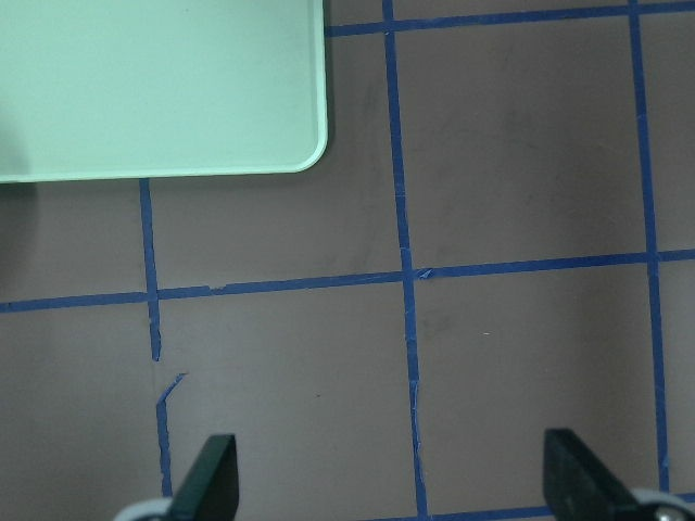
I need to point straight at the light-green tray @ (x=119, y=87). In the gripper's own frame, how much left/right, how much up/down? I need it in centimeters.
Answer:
23.2 cm to the left; 18.9 cm up
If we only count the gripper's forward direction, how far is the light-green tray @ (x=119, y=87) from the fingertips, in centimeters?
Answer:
33.4 cm
